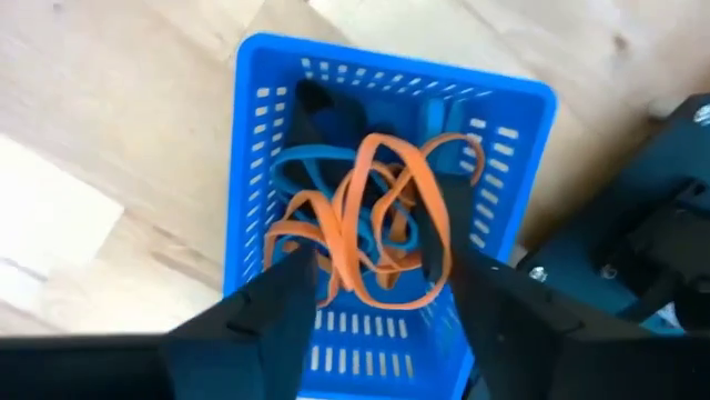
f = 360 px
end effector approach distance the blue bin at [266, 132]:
5.5cm.
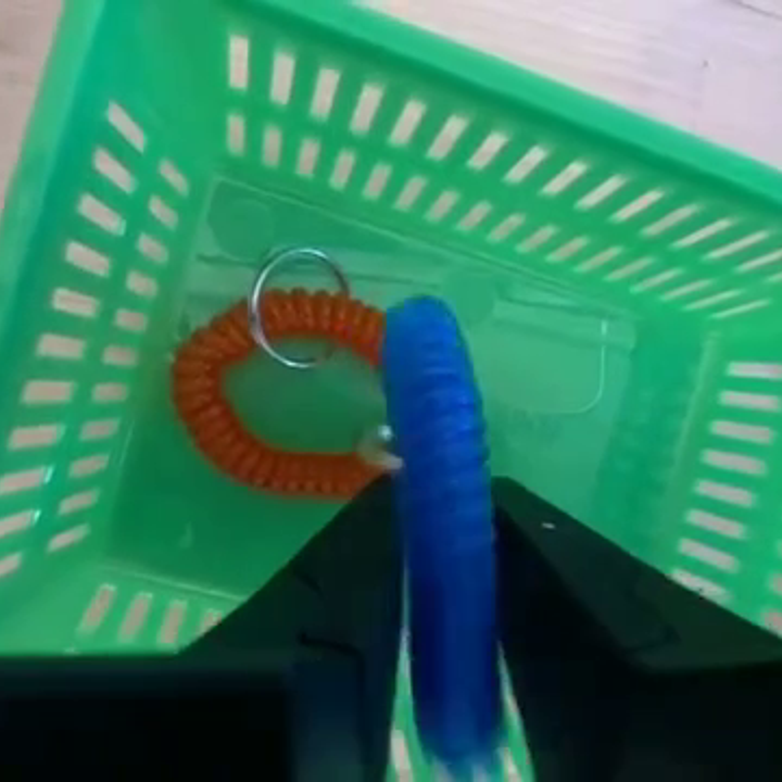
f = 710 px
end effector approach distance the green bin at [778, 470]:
3.5cm.
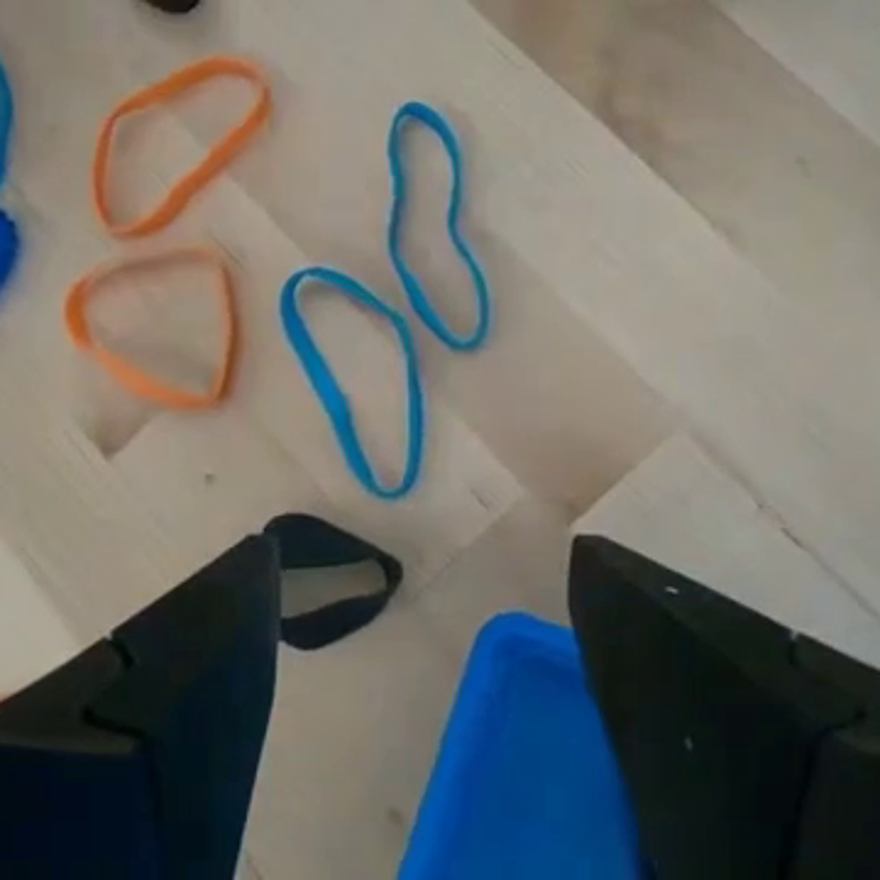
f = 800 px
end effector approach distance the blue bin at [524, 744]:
9.0cm.
